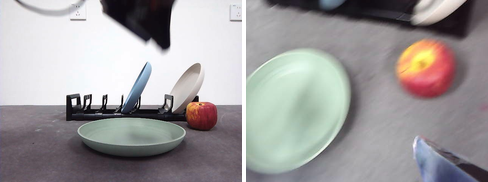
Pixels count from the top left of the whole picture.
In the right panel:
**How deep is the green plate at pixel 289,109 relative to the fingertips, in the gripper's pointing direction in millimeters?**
267

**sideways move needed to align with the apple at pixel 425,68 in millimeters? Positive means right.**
119

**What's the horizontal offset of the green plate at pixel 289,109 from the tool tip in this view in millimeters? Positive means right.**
-68

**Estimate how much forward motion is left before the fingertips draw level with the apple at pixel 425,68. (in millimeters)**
186

